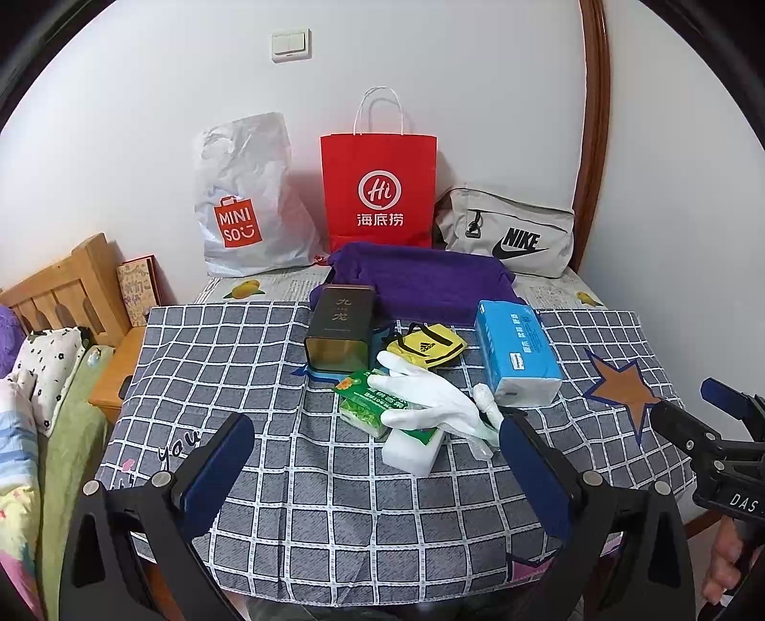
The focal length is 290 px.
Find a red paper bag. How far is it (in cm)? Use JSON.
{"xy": [377, 190], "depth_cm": 54.4}
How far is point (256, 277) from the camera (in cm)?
57.4
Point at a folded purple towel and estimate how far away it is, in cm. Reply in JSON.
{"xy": [421, 282], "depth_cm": 55.6}
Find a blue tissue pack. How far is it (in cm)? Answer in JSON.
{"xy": [517, 348], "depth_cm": 33.6}
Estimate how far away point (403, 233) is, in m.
0.605
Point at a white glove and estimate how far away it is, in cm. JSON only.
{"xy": [421, 396], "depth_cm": 28.2}
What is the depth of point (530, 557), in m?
0.192
